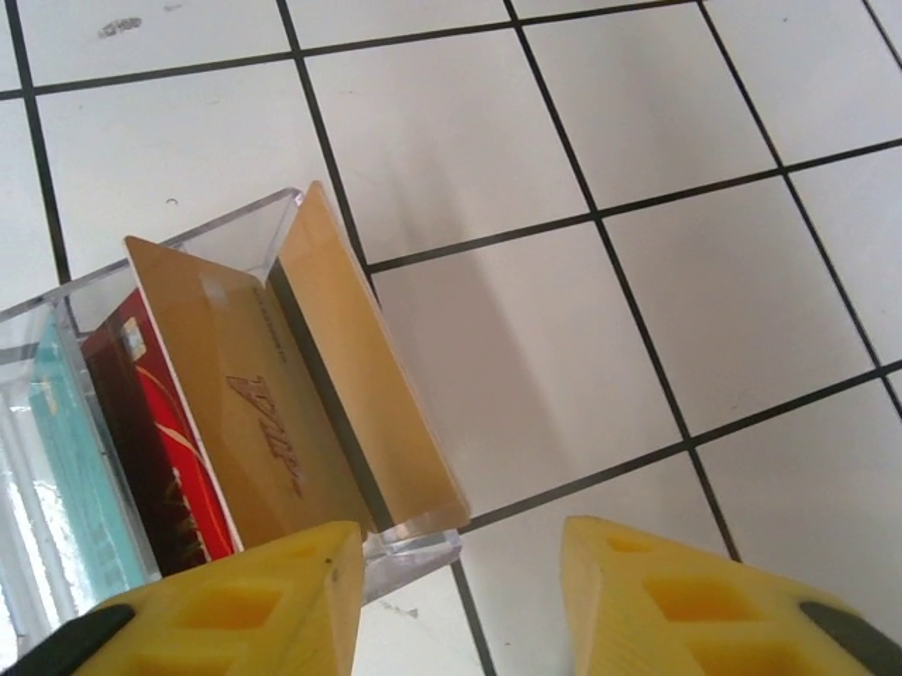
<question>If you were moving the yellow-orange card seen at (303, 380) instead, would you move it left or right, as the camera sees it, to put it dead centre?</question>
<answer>right</answer>
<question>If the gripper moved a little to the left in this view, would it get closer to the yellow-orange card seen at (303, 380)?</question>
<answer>yes</answer>
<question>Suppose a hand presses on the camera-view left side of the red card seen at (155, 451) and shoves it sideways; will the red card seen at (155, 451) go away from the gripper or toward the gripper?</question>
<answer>toward the gripper</answer>
